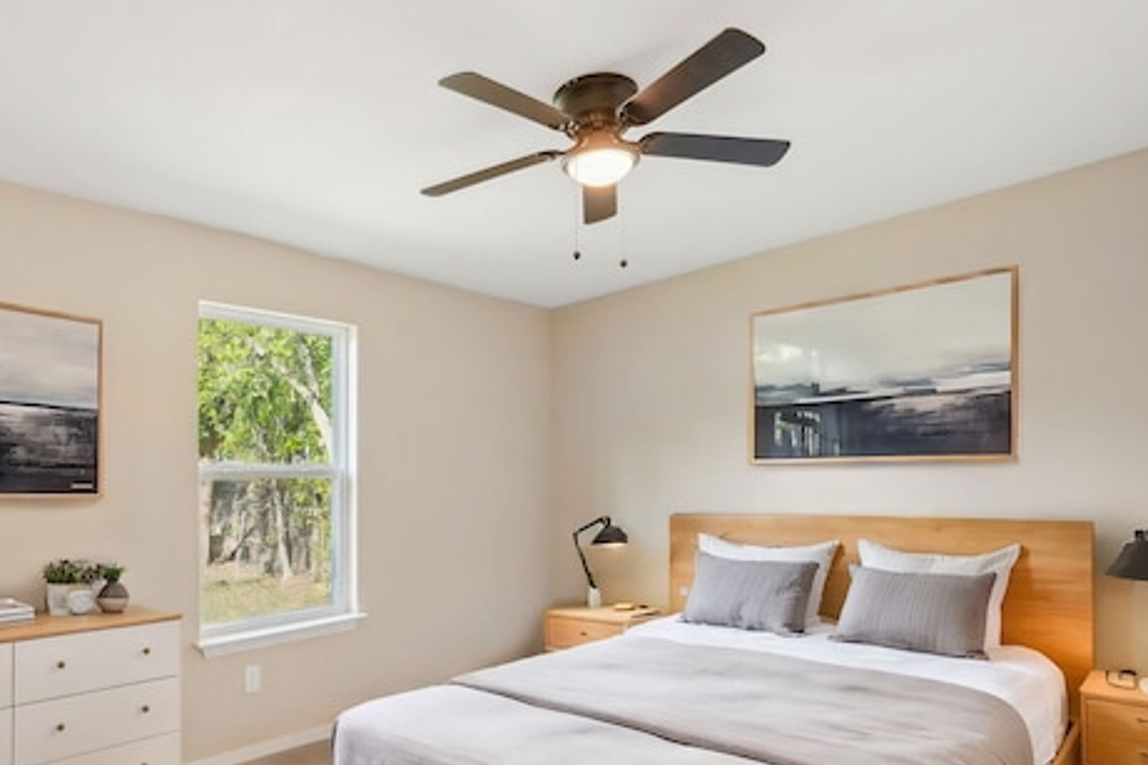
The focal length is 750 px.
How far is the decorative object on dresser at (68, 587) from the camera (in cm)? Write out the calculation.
Edge pixels: (43, 579), (103, 579)
Real size ≈ 22.7 cm
Apparent size = 103 - 43 = 60 px
Depth = focal length × real size / apparent size = 750 × 22.7 / 60 = 283.8 cm
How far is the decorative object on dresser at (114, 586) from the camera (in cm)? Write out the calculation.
Edge pixels: (112, 564), (112, 613)
Real size ≈ 19.0 cm
Apparent size = 613 - 564 = 49 px
Depth = focal length × real size / apparent size = 750 × 19.0 / 49 = 290.8 cm
